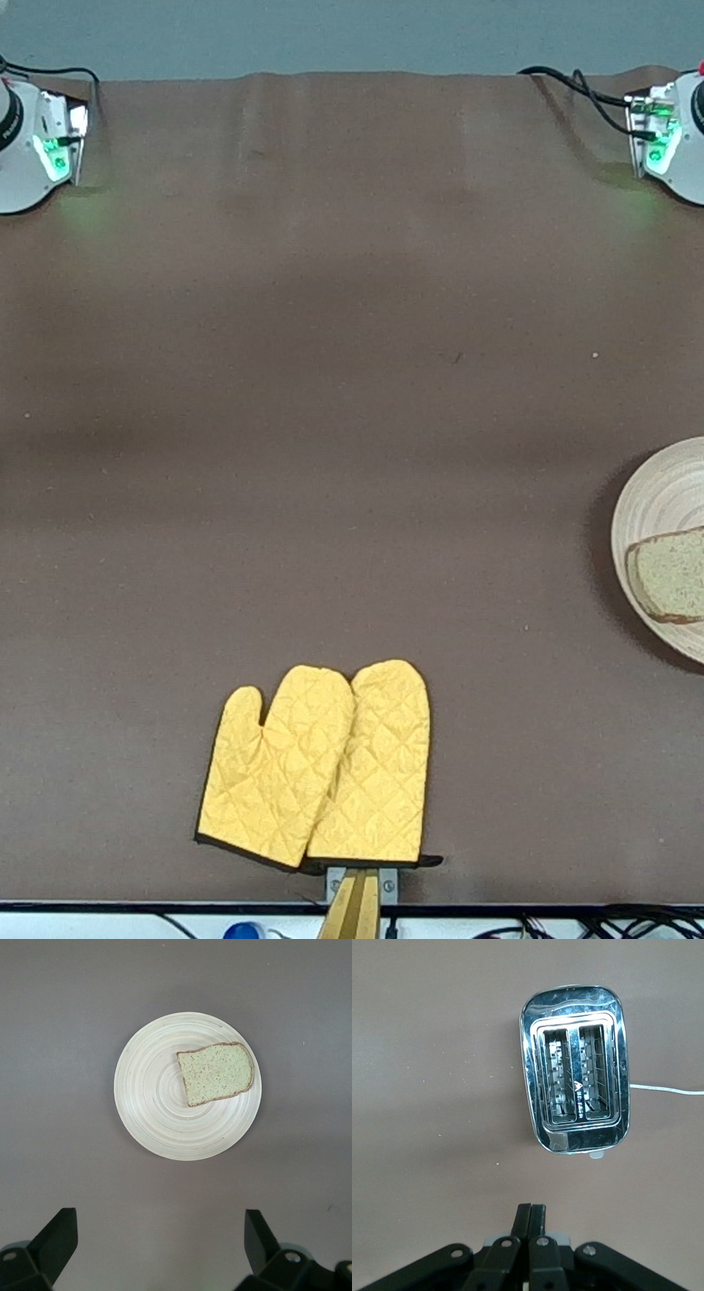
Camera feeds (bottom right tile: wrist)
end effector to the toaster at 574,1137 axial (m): 0.276
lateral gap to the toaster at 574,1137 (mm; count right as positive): 51
